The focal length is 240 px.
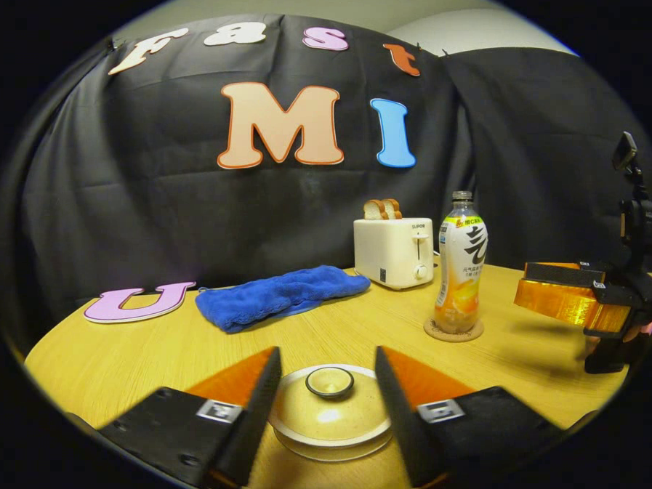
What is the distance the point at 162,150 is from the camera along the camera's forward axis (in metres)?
0.498

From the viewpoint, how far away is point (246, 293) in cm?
37.7

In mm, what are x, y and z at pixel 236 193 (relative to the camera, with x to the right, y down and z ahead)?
(-252, -163, 608)

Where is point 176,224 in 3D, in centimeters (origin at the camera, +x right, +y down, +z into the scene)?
(-41.9, -6.6, 55.6)

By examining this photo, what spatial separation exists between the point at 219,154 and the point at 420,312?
2.173 ft

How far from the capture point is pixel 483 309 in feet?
1.054

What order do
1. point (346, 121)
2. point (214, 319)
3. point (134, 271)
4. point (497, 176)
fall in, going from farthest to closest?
point (497, 176)
point (346, 121)
point (134, 271)
point (214, 319)

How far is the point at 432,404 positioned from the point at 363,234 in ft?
1.888

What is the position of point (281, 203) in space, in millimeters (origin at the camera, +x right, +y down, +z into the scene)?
(-130, -135, 662)

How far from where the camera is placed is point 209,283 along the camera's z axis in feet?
2.021

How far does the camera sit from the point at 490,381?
0.147 meters

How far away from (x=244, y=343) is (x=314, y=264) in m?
0.455

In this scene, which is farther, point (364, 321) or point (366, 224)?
point (366, 224)

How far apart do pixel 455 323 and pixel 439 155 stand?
0.885 metres

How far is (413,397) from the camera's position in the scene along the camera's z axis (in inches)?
2.81

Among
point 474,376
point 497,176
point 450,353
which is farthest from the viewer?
point 497,176

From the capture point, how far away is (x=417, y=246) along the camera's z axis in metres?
0.492

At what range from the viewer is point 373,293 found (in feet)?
1.589

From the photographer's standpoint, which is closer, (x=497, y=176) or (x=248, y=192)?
(x=248, y=192)

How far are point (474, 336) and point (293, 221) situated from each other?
57.4cm

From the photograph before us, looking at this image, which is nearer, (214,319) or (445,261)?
(445,261)

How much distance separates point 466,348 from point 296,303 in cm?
30.6

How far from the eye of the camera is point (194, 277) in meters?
0.596
